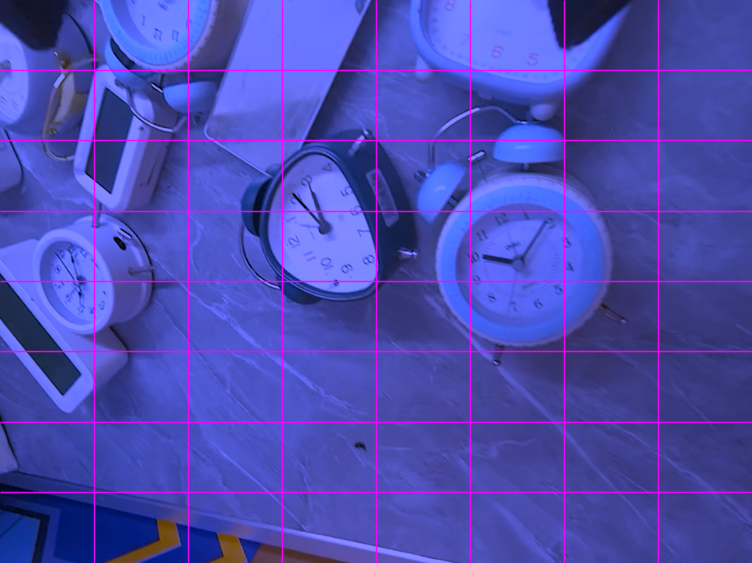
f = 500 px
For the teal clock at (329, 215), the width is 9.1 centimetres.
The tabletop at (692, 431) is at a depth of 29.0 centimetres.
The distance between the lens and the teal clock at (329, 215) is 28.7 centimetres.
